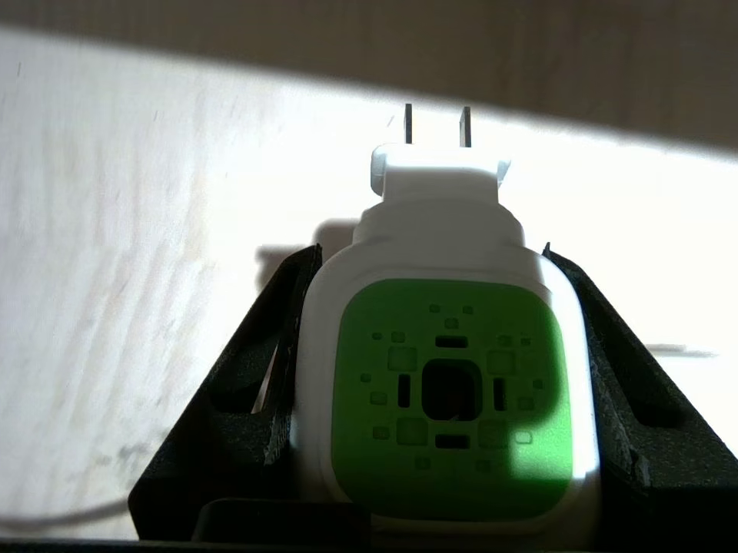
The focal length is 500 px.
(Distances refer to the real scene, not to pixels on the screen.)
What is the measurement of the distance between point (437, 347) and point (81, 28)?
0.663 ft

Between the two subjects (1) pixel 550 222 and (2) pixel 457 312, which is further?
(1) pixel 550 222

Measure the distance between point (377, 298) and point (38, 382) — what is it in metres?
0.186

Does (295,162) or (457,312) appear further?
(295,162)

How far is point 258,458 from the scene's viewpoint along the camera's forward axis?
73mm

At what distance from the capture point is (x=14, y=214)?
0.672ft

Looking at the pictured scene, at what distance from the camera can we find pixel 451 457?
0.073 meters

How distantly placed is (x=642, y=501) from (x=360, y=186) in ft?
0.501

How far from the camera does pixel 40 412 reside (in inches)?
8.11

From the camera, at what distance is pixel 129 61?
200 mm

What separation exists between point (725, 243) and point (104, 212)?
0.251m

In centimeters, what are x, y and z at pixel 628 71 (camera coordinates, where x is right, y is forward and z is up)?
(10.4, 19.7, 8.2)

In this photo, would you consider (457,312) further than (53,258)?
No

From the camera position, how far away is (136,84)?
20.0cm

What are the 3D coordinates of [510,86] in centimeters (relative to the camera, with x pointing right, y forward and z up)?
(5.6, 19.8, 7.6)

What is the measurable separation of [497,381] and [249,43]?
0.572 ft

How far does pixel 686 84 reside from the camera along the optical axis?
0.644 ft

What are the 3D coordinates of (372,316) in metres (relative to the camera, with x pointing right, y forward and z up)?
(0.001, 0.084, -0.007)

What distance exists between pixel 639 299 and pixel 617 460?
14.3 cm

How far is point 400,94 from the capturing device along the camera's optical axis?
7.80 inches

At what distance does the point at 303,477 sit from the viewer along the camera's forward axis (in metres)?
0.077
